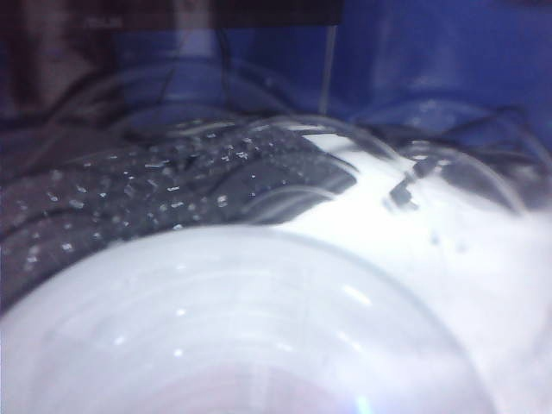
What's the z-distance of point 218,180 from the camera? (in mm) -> Maybe 320 mm.
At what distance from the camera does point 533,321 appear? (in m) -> Somewhere near 0.242 m.
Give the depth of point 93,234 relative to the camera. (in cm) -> Estimated at 24.4 cm.
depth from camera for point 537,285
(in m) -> It's about 0.273 m away.
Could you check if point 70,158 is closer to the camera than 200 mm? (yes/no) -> no
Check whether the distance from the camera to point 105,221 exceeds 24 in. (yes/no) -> no
